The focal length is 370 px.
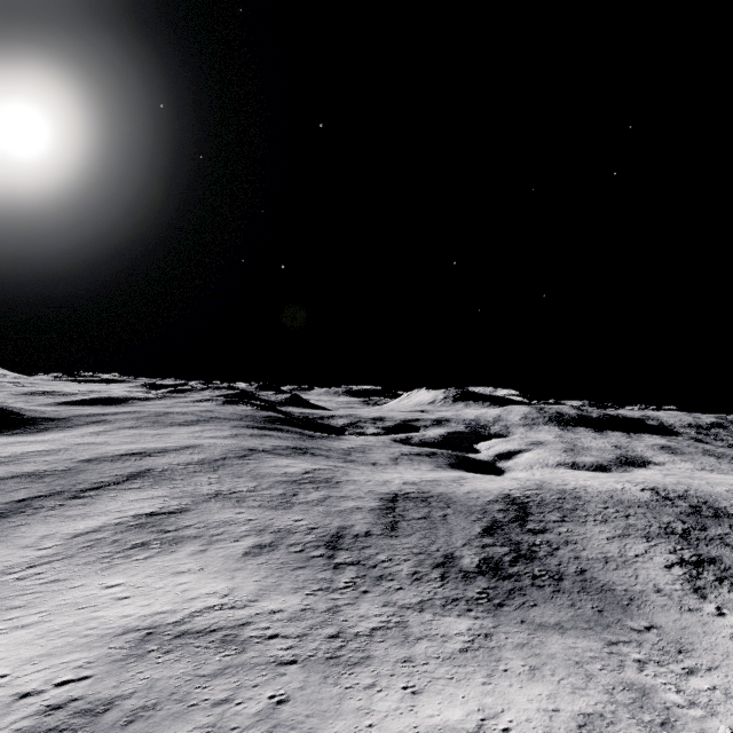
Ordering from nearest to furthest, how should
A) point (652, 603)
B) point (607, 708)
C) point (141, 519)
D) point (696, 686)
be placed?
1. point (607, 708)
2. point (696, 686)
3. point (652, 603)
4. point (141, 519)

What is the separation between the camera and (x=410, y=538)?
40.9 meters

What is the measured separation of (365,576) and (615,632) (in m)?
19.4

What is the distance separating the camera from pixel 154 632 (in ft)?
69.1

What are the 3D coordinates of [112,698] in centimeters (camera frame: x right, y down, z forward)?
(-1107, 1447, 1599)

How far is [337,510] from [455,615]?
2310 centimetres

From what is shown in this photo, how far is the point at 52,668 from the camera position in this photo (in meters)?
17.7

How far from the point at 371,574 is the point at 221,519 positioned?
20.9 metres

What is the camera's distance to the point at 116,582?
28562mm

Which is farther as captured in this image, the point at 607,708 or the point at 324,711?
the point at 607,708

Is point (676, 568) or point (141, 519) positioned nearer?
point (676, 568)

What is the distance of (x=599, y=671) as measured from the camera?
22.6 meters

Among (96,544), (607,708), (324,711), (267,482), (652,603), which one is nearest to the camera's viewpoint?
(324,711)

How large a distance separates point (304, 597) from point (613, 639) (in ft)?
75.2

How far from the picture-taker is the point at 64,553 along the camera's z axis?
35.1 metres

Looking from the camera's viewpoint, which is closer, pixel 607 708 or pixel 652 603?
pixel 607 708

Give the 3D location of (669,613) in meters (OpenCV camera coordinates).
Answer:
(25.29, 20.60, 30.59)

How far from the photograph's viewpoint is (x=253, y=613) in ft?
79.1

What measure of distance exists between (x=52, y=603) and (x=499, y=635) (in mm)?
31163

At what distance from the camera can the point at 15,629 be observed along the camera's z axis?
21.8 meters

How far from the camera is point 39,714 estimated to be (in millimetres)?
14945

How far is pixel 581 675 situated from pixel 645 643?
9.10m

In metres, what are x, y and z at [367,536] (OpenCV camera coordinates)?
(0.06, 18.85, 40.62)
